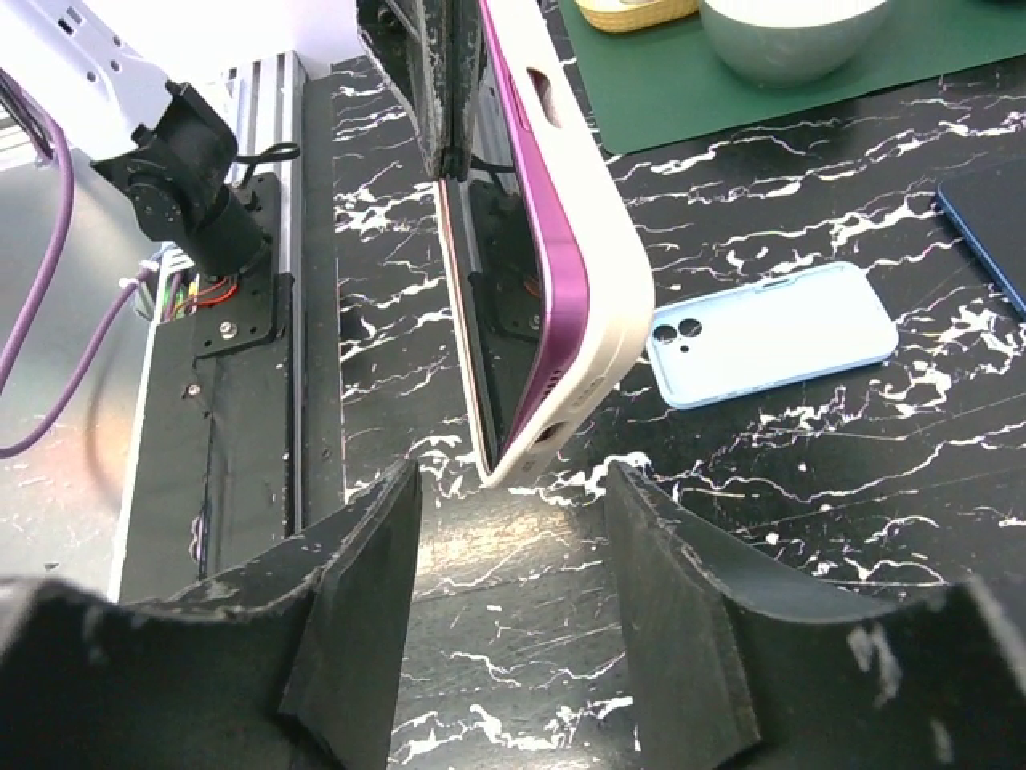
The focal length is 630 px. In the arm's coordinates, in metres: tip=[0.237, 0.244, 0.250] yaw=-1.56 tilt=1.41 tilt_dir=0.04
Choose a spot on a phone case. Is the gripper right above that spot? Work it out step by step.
Phone case: at (818, 321)
Where the gripper would land: (511, 473)
Gap right in the picture ≈ 0.165 m
Gap up in the picture ≈ 0.191 m
Picture right, in the arm's axes = (cos(yaw), sin(yaw)) = (cos(-1.56), sin(-1.56)) = (0.011, -1.000)
Picture up, in the arm's axes = (-sin(yaw), cos(yaw)) = (1.000, 0.011)
Move = gap right × picture right + gap up × picture up = 0.165 × (0.011, -1.000) + 0.191 × (1.000, 0.011) = (0.193, -0.163) m
Goal = tip + move = (0.237, 0.244) + (0.193, -0.163) = (0.430, 0.081) m
Distance to move = √(0.193² + (-0.163)²) = 0.253 m
Lined up (within 0.02 m)? 0.253 ≥ 0.02, so no
